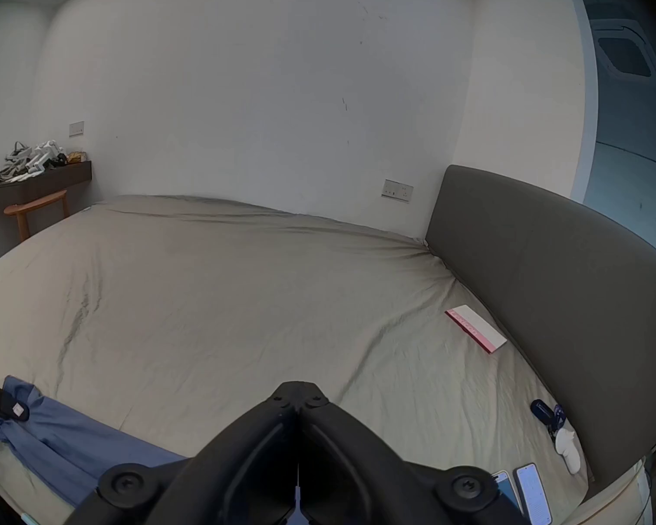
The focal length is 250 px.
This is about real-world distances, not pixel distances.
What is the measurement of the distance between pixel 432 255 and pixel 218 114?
1380mm

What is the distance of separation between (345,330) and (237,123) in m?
1.18

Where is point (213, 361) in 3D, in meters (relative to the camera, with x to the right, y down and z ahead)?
(-0.211, 0.184, 0.399)

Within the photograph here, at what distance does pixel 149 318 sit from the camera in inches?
17.14

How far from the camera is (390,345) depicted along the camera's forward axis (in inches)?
22.11

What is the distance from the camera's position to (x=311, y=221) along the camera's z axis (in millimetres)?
1276

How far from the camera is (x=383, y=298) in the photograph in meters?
0.75

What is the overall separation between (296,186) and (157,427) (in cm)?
125.6

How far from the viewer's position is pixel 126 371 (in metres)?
0.31

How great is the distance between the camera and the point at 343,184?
52.30 inches

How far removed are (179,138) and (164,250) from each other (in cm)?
83.2

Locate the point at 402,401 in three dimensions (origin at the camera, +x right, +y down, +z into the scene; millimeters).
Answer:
(152, 264, 416)

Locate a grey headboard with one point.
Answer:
(562, 288)

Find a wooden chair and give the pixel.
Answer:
(39, 206)

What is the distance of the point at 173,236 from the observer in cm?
80.6

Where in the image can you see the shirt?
[65,438]

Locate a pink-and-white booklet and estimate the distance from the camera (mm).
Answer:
(475, 329), 697 mm

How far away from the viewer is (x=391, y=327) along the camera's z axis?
2.048ft

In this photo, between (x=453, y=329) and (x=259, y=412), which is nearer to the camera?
(x=259, y=412)

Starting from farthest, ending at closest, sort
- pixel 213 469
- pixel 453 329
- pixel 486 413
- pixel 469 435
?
pixel 453 329 → pixel 486 413 → pixel 469 435 → pixel 213 469

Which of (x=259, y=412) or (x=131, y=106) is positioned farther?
(x=131, y=106)
